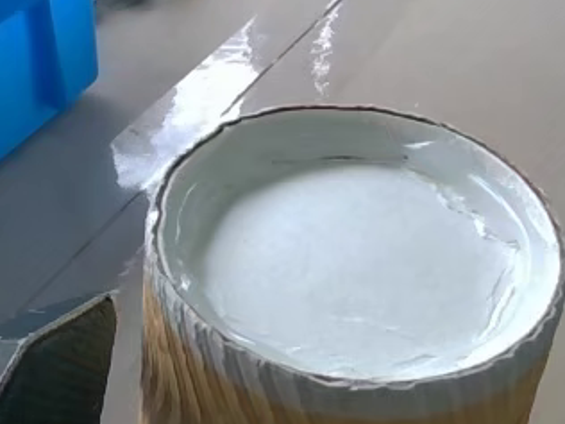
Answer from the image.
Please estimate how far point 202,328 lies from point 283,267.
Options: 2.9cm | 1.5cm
1.5cm
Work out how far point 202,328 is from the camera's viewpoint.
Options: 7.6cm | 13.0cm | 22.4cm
7.6cm
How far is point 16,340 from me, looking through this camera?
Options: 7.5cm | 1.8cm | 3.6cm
7.5cm
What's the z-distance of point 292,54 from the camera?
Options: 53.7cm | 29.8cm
29.8cm
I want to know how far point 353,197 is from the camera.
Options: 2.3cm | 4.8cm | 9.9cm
9.9cm
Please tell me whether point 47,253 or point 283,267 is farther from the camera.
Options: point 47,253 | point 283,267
point 47,253
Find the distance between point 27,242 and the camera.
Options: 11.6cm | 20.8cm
20.8cm
